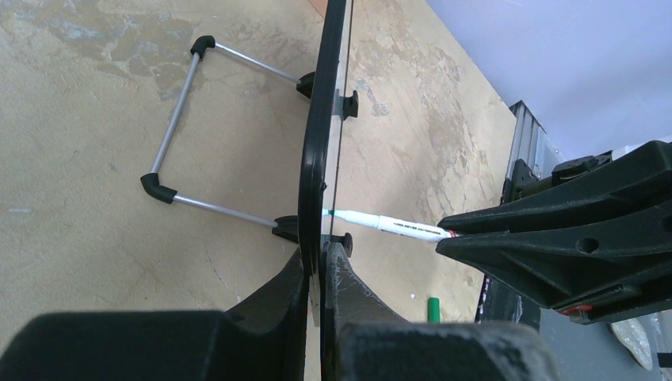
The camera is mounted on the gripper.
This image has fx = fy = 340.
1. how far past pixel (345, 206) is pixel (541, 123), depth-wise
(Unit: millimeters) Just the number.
417
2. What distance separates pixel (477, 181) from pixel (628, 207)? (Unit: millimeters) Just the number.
344
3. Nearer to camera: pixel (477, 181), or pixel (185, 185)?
pixel (185, 185)
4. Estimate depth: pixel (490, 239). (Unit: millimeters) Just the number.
198
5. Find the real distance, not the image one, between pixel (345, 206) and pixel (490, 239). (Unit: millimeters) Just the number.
166
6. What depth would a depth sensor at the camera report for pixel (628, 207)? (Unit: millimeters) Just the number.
177
